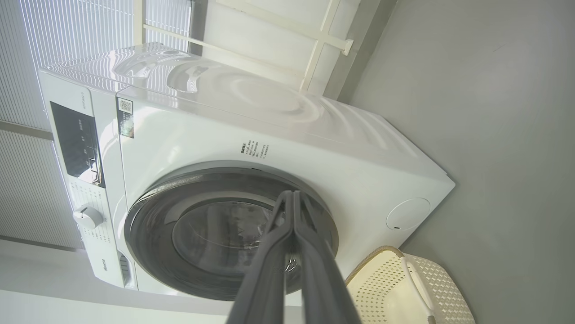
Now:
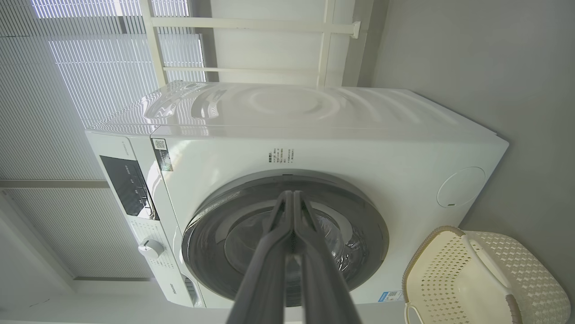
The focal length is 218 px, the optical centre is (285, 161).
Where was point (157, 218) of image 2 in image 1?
[102, 186]
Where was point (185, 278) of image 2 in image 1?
[121, 255]
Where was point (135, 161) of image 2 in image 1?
[92, 117]
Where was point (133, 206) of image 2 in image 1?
[76, 167]
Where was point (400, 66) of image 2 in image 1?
[379, 92]
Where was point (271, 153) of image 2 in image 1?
[245, 144]
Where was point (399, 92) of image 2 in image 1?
[374, 116]
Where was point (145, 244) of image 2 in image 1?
[83, 211]
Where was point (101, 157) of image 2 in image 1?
[51, 104]
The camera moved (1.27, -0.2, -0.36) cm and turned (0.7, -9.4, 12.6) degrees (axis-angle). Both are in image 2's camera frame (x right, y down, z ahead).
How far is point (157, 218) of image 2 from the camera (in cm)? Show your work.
Match in image 1: (102, 186)
Lens distortion: small
Without the rotation = (102, 186) rotated by (-0.7, 9.4, -12.6) degrees = (164, 217)
Disparity in x = 164 − 157 = 7 px, too small to triangulate
Depth by eye ≈ 47.0 cm
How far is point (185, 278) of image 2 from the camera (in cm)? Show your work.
Match in image 1: (121, 255)
Lens distortion: small
Without the rotation = (121, 255) rotated by (-0.7, 9.4, -12.6) degrees = (192, 276)
Disparity in x = 192 − 185 = 7 px, too small to triangulate
Depth by eye ≈ 59.4 cm
